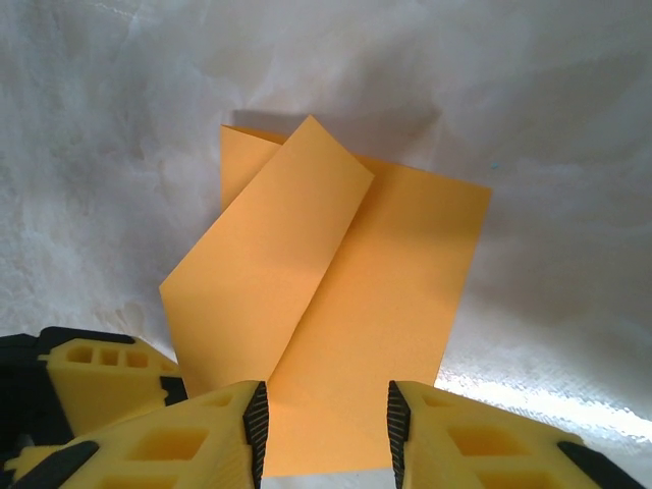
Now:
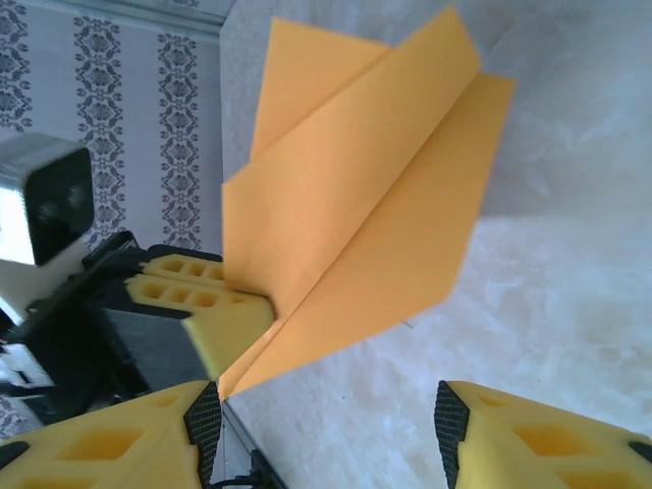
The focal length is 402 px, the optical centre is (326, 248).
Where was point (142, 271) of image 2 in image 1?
moved
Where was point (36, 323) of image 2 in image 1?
out of view
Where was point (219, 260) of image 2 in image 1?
moved
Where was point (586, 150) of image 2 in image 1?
[256, 115]
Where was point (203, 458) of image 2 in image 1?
on the gripper
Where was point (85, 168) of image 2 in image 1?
moved
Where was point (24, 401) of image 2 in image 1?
moved
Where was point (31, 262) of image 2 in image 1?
out of view
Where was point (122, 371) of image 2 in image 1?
moved
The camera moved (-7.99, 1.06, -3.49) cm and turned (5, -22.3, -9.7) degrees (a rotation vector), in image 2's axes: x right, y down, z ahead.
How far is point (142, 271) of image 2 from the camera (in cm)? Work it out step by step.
Match in image 1: it moved, so can't triangulate
Estimated depth ≈ 18.8 cm
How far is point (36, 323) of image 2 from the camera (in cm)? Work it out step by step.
Match in image 1: out of view, so can't triangulate
Estimated depth ≈ 15.5 cm
